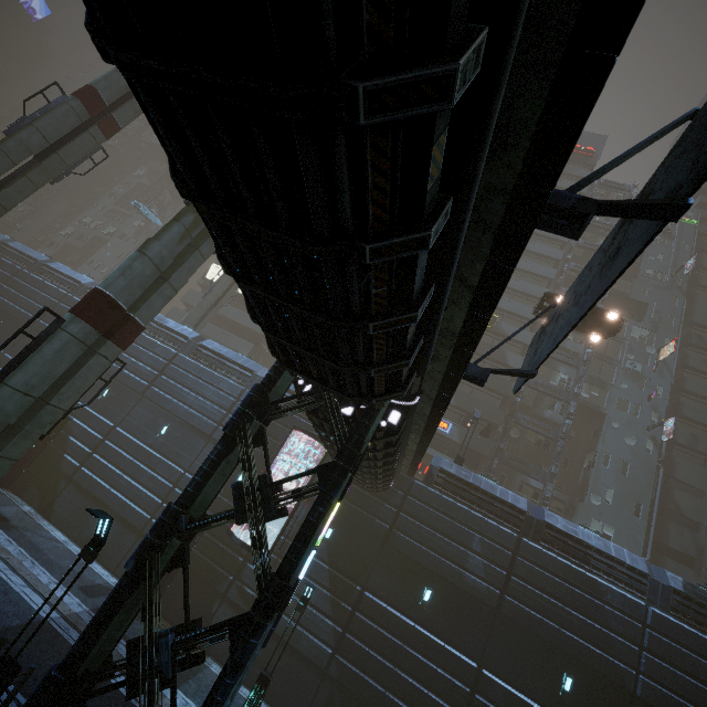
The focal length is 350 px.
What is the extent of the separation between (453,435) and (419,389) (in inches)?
880

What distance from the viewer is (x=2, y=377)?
32.3 ft

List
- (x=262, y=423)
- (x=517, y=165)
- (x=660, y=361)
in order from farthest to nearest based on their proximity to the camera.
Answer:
(x=660, y=361)
(x=262, y=423)
(x=517, y=165)

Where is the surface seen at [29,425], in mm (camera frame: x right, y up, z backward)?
(-9845, -2197, -10734)

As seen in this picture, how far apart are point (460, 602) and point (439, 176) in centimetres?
2016

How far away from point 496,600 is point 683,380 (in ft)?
112

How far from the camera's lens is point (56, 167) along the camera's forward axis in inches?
692

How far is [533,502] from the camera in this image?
31.2 metres

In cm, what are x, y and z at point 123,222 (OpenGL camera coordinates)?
(-3594, 2043, -5516)

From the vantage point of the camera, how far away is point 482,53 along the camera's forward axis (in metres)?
2.49

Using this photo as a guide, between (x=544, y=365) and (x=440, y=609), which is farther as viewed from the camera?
(x=544, y=365)

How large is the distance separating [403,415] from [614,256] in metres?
6.22

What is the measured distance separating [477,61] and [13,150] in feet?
73.1

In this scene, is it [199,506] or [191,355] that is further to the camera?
[191,355]

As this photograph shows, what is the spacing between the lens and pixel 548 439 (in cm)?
3434

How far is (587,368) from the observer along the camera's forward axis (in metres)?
35.9

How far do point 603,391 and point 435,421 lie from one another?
3194cm

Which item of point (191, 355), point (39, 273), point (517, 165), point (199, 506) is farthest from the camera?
point (39, 273)

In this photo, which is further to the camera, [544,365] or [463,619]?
[544,365]

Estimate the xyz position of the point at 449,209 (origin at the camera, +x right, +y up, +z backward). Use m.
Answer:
(0.98, 1.47, -3.61)

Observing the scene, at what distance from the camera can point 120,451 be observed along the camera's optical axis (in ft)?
71.7

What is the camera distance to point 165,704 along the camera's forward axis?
12492 mm

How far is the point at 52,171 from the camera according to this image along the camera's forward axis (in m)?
17.5
